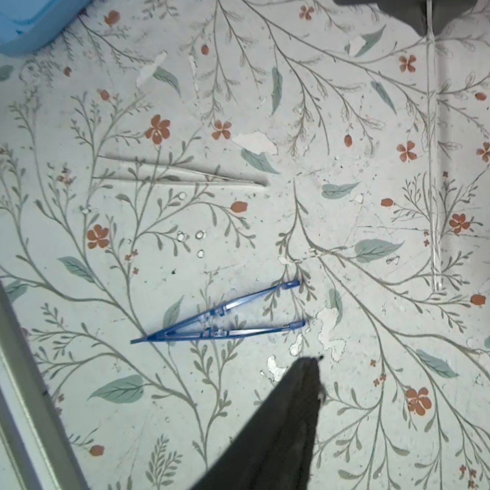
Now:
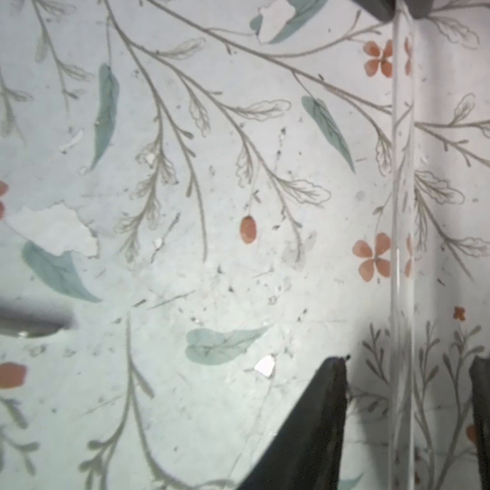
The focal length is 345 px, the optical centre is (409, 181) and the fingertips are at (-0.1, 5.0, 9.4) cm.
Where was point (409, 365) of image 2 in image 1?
[424, 196]
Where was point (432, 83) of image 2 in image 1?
[431, 74]
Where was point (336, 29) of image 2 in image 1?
[385, 50]
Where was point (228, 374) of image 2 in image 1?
[341, 203]
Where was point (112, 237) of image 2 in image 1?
[283, 145]
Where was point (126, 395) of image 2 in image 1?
[295, 213]
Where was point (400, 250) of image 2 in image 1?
[418, 148]
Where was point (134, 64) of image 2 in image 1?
[289, 67]
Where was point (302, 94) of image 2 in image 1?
[371, 80]
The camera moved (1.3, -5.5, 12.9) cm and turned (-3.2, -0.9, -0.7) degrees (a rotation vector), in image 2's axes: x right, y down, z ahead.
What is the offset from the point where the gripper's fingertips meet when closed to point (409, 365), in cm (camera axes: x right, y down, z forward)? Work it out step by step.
In image 1: (424, 196)
Lens distortion: small
With the camera's turn undone = (424, 196) rotated by (3.2, 0.9, 0.7) degrees = (429, 177)
Disparity in y = 177 - 365 = -188 px
Pixels from centre = 177 - 181 = -4 px
Depth = (focal length * move down - pixels from centre * move ahead) / disparity = (345 * (-5.5) - (-4) * 12.9) / (-188) = (-1897.5 - (-51.6)) / (-188) = -1845.9 / (-188) = 9.8 cm
Right of the camera ~ 0.0 cm
Down from the camera ~ 4.9 cm
From the fingertips = (right, down, depth) - fingertips = (0.0, 4.9, 9.8) - (-0.1, 5.0, 9.4) = (0.1, -0.1, 0.4) cm
If I closed now, would that point be between the fingertips? yes
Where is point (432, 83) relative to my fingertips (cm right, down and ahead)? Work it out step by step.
In image 1: (431, 74)
Lens distortion: small, but non-square pixels can throw off triangulation
Depth ~ 11.6 cm
Right of the camera ~ 0.8 cm
Down from the camera ~ -3.1 cm
From the fingertips = (right, down, depth) - fingertips = (0.8, -3.1, 11.6) - (-0.1, 5.0, 9.4) = (0.9, -8.1, 2.2) cm
If I closed now, would that point be between the fingertips? no
